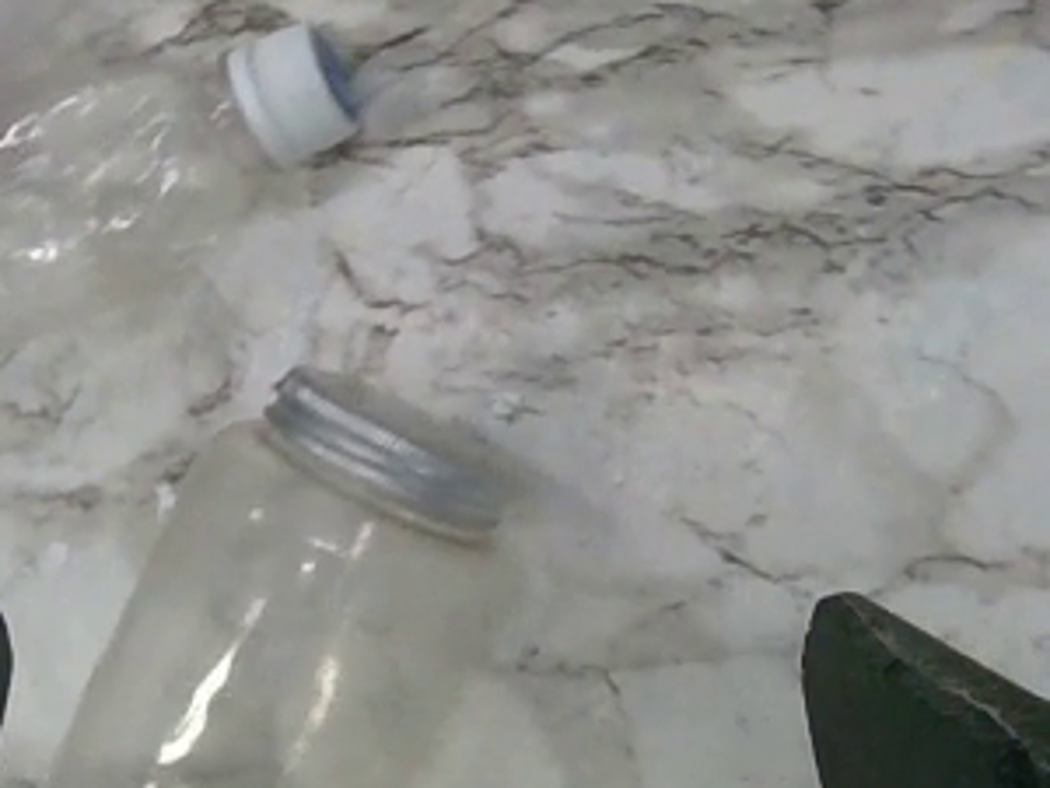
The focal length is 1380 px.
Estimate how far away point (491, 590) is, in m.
0.301
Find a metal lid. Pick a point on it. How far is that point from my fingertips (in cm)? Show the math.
Where the fingertips would meet: pixel (397, 635), depth ≈ 14.9 cm
Metal lid: pixel (421, 464), depth ≈ 26.7 cm
Forward = object depth - fingertip depth = 26.7 - 14.9 = 11.8 cm
Right of the fingertips ≈ 0.0 cm
Down from the fingertips ≈ -1.8 cm
Total distance = √(forward² + right² + down²) = √(11.8² + 0.0² + (-1.8)²) = 11.9 cm
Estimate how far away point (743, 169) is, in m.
0.299
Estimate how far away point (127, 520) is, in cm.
36.9
